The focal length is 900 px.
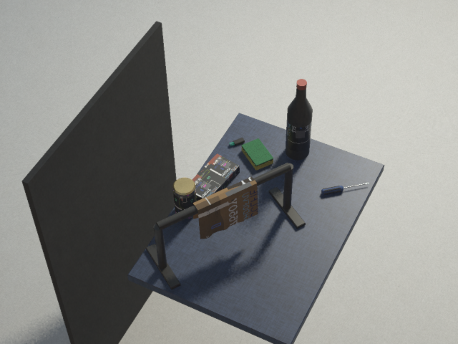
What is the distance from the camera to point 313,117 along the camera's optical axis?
4.23 metres

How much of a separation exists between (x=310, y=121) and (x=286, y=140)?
0.12m

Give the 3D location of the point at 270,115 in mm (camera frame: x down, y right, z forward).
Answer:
(-264, 193, 4239)

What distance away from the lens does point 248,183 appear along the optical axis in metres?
2.50

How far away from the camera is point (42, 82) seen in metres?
4.40

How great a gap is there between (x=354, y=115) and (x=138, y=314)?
1.43 m

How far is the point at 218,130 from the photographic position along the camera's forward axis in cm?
418.3

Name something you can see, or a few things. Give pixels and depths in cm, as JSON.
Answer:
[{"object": "screwdriver", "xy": [335, 189], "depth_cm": 272.2}, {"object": "box", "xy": [215, 176], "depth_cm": 273.8}]

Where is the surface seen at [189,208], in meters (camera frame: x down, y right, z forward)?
(0.100, -0.106, 2.444)

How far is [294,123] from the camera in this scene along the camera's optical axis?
2700 millimetres

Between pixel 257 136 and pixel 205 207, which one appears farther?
pixel 257 136

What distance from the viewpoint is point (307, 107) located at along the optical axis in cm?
267.1

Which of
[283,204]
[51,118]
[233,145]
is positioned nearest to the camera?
[283,204]

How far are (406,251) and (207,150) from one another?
1.01 m

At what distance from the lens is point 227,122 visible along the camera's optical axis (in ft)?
13.83

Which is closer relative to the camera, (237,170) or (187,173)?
(237,170)

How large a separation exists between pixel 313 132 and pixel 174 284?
180.2 cm

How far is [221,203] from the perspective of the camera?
2.48 meters
